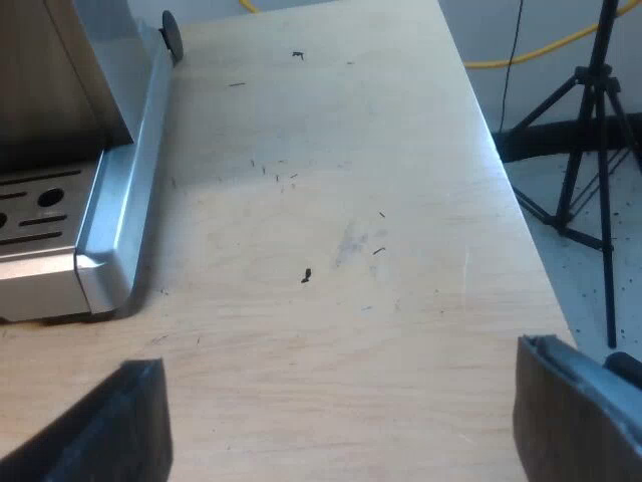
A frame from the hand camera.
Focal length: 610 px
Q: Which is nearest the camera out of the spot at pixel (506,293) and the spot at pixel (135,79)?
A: the spot at pixel (506,293)
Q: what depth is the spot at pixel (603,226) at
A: 48.4 in
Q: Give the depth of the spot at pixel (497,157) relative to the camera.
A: 19.8 in
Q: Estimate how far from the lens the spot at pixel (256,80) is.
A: 24.3 in
